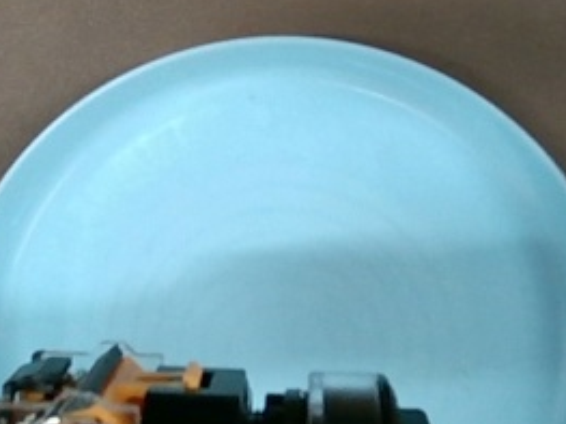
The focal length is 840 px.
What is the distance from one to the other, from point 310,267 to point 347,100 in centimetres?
4.8

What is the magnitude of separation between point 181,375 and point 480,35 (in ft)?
0.444

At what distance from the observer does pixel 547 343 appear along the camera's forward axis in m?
0.236

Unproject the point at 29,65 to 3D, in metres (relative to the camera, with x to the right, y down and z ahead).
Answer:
(-0.072, -0.041, 0.231)

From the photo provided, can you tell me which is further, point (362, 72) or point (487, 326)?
point (487, 326)

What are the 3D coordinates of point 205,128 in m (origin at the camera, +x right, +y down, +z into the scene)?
(-0.021, -0.023, 0.227)

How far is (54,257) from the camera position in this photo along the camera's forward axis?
234 mm

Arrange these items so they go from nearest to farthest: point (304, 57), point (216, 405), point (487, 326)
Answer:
point (216, 405) < point (304, 57) < point (487, 326)

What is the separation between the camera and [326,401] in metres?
0.141

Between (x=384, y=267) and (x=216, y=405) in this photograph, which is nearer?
(x=216, y=405)

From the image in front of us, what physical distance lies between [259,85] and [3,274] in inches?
3.50

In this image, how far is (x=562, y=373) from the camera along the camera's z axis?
0.777 feet

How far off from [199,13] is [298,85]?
3.5cm

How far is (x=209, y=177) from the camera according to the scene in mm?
231

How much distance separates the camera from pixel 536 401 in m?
0.240

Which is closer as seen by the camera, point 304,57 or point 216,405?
point 216,405

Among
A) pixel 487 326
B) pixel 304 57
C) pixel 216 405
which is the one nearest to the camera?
pixel 216 405

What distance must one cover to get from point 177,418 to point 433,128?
12.0cm

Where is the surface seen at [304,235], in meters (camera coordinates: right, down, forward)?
(0.006, 0.006, 0.234)

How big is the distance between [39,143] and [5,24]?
1.52 inches

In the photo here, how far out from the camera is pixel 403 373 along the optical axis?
242 mm

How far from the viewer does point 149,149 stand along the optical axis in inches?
8.98

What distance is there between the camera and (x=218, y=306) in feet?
0.782
